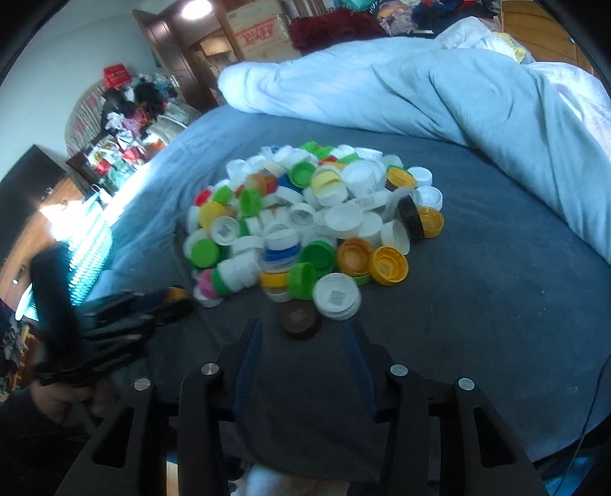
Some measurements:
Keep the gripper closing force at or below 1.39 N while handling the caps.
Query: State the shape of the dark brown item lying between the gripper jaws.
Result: It is round, like a flat disc.
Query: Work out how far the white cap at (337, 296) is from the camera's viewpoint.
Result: Around 0.161 metres
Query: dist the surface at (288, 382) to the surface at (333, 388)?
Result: Around 0.032 metres
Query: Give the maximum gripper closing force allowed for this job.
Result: 1.39 N
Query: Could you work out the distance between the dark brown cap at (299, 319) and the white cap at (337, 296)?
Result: Around 0.034 metres
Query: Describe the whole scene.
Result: A pile of plastic caps, mostly white with some green, yellow, blue and other colours, sits on a bed with a dark blue-grey sheet. Black gripper jaws reach in from the bottom edge, and another black device is held by a hand at the left. A light blue cover is bunched up at the upper right, and a cluttered room is visible behind the bed.
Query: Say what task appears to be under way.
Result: A gripper seems to be picking up or sorting plastic bottle caps from a pile on a bed.
